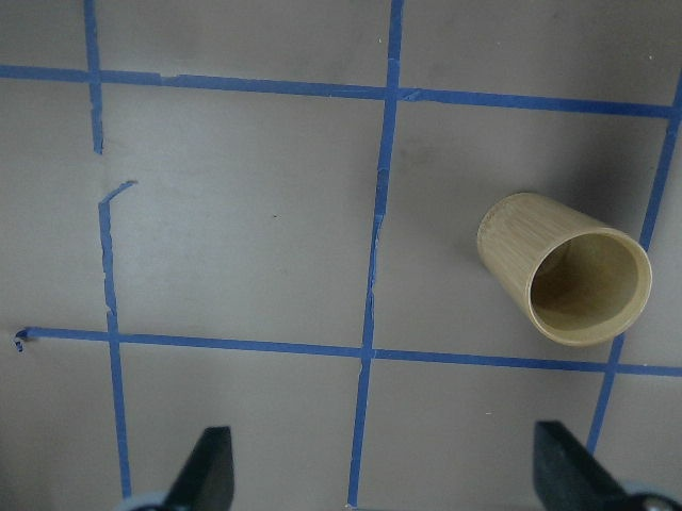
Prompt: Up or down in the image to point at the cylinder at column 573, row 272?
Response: Up.

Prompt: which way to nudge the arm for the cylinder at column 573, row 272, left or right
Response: Right.

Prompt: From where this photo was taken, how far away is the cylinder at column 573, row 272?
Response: 39.0 cm.

